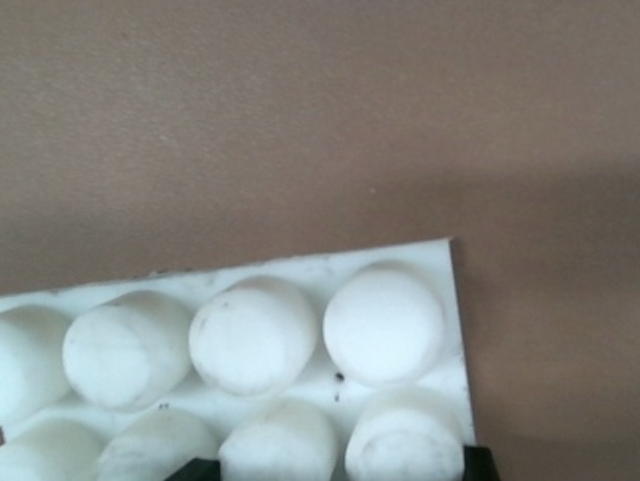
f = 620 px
From this vantage point, how far off is pixel 412,298?
A. 0.034 m B. 0.132 m C. 0.260 m D. 0.067 m
Answer:
B.
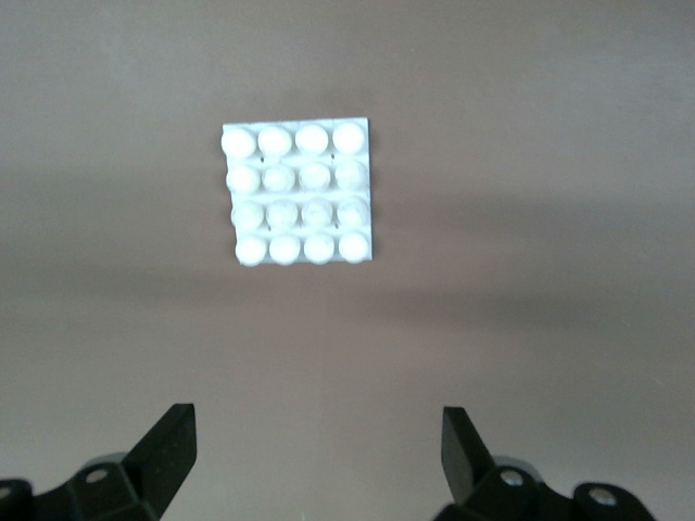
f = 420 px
From this vantage point, how far off is pixel 115,447?
A. 0.484 m B. 0.325 m
Answer:
A.
